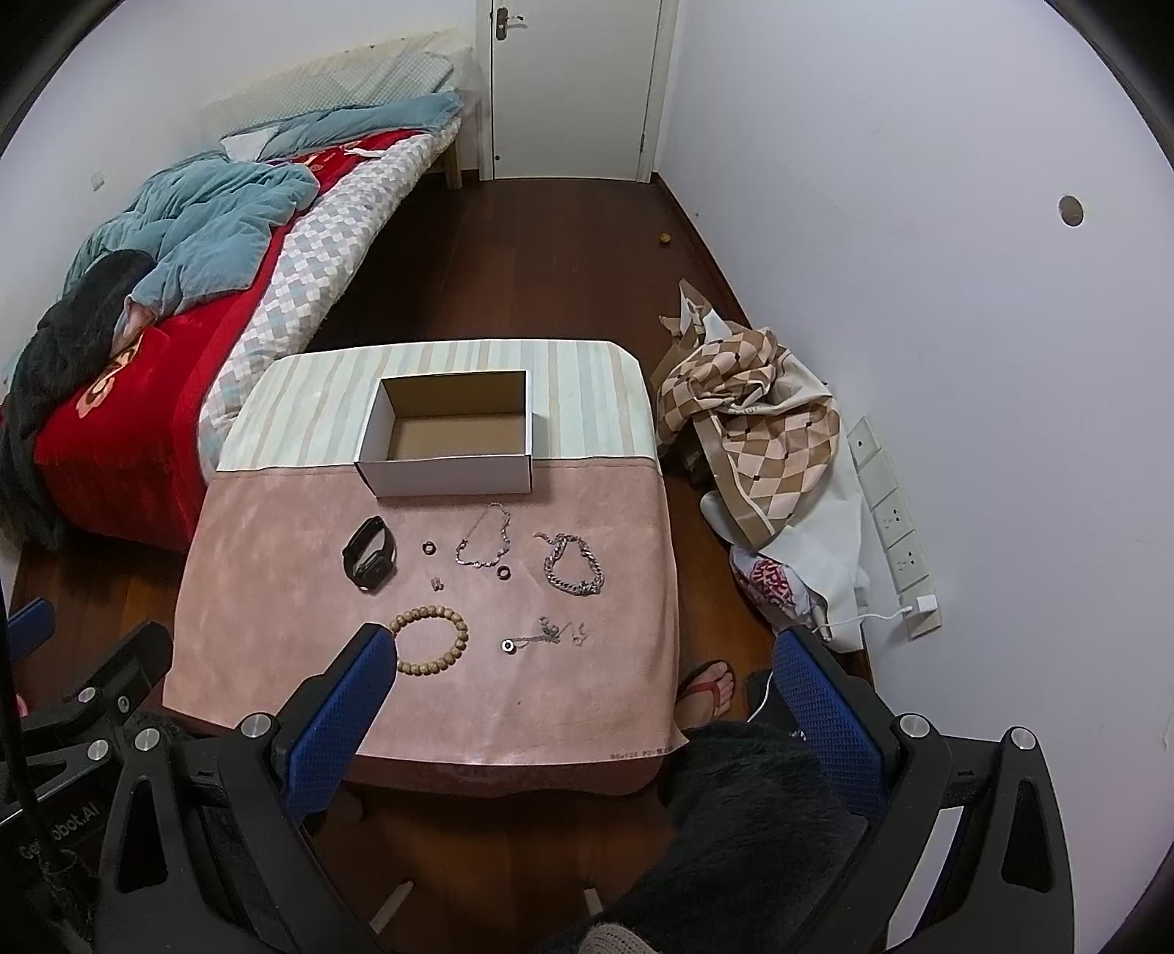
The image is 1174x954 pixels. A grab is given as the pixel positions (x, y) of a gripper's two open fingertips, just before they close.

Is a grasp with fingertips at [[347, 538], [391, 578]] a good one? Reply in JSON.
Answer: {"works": true}

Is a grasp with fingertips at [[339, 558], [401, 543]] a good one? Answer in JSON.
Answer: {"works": true}

